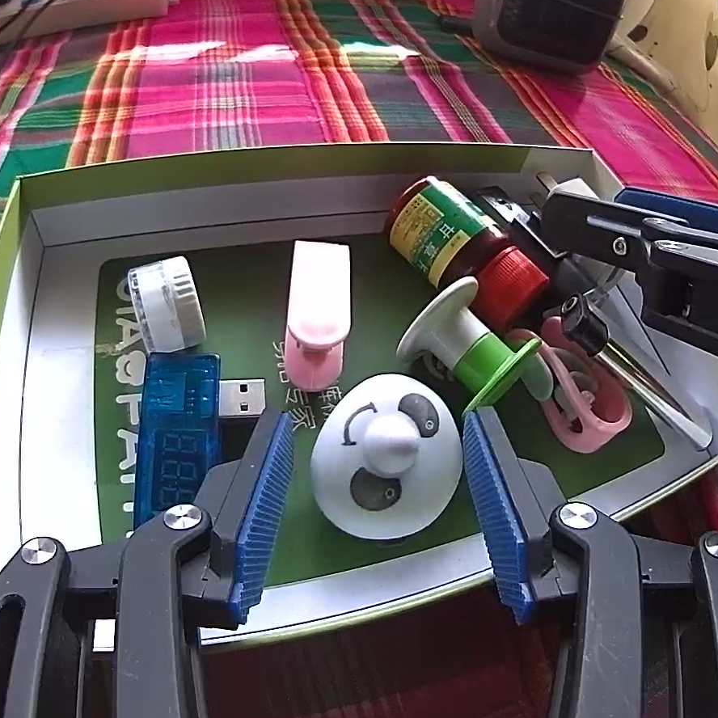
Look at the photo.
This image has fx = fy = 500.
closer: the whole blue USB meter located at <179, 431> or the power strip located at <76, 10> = The whole blue USB meter
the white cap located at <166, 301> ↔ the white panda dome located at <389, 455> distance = 0.072 meters
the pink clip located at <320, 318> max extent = 0.047 meters
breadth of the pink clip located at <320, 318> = 0.018 meters
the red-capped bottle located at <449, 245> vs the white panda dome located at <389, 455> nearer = The white panda dome
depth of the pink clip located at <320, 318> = 0.135 meters
